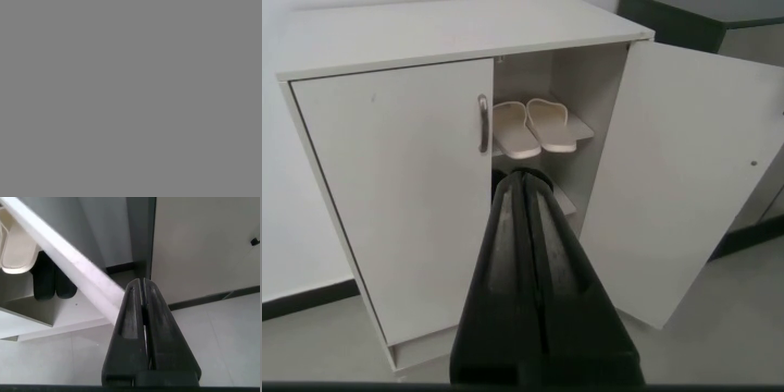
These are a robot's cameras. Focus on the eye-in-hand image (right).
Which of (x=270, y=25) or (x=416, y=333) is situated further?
(x=416, y=333)

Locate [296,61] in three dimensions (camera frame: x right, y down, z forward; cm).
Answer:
(-25.4, -15.1, 37.8)

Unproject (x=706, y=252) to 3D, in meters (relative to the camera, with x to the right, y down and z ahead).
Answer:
(0.351, 0.110, 0.713)

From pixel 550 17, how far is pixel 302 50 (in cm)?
35.6

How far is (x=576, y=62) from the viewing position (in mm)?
736

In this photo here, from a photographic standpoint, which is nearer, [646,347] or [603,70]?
[603,70]

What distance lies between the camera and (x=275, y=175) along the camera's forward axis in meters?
0.706

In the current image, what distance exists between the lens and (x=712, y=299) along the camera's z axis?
1174 millimetres

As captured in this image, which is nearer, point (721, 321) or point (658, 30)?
point (658, 30)

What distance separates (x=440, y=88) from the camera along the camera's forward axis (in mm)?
447

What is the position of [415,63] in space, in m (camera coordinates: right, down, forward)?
(-0.127, -0.156, 0.413)

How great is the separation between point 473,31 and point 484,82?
0.262 feet

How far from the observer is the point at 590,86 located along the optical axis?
70.3 cm

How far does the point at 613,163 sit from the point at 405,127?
0.399 m

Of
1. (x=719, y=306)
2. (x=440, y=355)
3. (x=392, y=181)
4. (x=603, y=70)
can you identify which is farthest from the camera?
(x=719, y=306)

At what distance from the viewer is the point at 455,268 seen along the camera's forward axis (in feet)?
2.288

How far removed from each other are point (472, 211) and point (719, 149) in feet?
1.359

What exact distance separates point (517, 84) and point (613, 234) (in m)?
0.399

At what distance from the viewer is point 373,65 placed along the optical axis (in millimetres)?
392

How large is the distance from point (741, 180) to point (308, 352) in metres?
1.065

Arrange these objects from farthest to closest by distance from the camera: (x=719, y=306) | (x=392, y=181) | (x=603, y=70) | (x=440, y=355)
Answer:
(x=719, y=306)
(x=440, y=355)
(x=603, y=70)
(x=392, y=181)

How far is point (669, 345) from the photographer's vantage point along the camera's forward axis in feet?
3.419

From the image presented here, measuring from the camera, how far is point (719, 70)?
1.718ft
